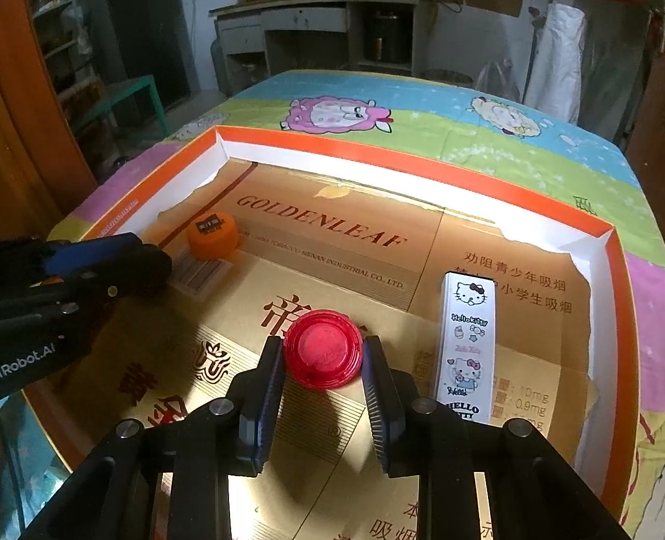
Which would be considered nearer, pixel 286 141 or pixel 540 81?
pixel 286 141

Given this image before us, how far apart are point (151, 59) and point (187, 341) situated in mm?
2732

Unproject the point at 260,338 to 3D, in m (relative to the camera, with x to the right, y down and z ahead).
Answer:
(-0.032, 0.031, 0.139)

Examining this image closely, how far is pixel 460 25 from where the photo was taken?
1295mm

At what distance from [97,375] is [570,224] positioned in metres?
0.282

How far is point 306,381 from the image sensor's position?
11.8 cm

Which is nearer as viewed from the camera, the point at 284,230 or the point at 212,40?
the point at 284,230

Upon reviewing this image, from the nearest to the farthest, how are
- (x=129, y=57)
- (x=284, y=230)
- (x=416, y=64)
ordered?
(x=284, y=230) < (x=416, y=64) < (x=129, y=57)

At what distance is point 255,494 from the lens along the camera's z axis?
9.9 centimetres

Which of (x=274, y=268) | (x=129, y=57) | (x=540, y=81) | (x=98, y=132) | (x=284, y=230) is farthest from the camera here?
(x=129, y=57)

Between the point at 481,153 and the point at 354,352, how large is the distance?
0.220 meters

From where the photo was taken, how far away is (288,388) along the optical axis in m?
0.125

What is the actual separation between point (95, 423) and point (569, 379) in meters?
0.232

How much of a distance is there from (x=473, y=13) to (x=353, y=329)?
1984 millimetres

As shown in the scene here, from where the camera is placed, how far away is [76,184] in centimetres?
23.5

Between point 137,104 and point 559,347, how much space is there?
2600 mm

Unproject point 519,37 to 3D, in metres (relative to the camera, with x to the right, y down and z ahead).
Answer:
(1.074, -1.301, 1.206)

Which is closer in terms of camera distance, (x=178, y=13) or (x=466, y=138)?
(x=466, y=138)

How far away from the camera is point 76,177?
232 millimetres

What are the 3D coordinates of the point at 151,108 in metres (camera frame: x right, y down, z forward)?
(-1.350, -1.211, 1.885)

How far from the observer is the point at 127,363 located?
0.133 meters

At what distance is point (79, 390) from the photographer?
4.85 inches

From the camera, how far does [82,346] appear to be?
0.079 m
